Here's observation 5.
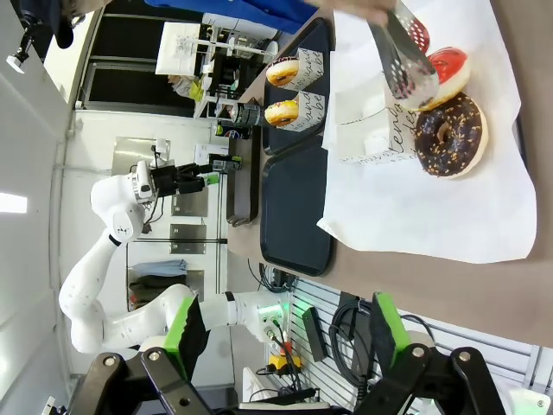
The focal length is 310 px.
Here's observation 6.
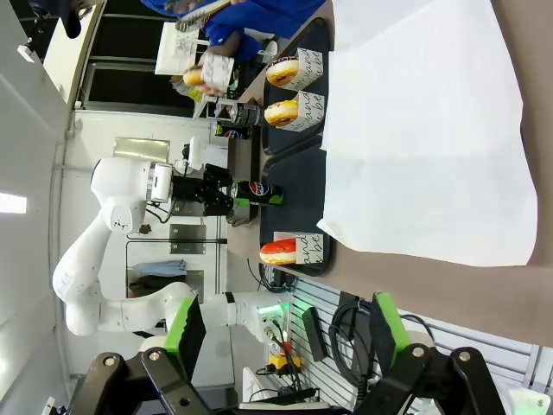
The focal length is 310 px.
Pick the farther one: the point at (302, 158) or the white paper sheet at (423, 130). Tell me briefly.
the point at (302, 158)

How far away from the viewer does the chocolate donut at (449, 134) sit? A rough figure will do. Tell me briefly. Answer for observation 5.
Roughly 28 centimetres from the viewpoint.

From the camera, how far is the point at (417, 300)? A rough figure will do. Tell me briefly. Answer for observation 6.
Around 36 centimetres.

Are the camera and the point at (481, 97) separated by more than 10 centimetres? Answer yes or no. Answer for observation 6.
yes

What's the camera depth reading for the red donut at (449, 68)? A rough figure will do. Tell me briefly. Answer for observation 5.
Roughly 25 centimetres from the viewpoint.

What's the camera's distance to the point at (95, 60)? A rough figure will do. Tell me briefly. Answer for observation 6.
Looks like 368 centimetres.

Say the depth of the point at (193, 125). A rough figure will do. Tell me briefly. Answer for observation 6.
The depth is 422 centimetres.

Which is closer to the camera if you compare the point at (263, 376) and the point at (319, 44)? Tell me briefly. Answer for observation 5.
The point at (319, 44).

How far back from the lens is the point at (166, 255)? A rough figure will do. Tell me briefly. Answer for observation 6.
Roughly 412 centimetres from the viewpoint.

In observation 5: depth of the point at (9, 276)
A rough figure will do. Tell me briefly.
That's 225 centimetres.

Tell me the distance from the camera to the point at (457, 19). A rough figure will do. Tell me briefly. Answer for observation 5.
Close to 27 centimetres.

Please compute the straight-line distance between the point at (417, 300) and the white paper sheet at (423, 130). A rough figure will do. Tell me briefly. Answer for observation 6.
Roughly 21 centimetres.

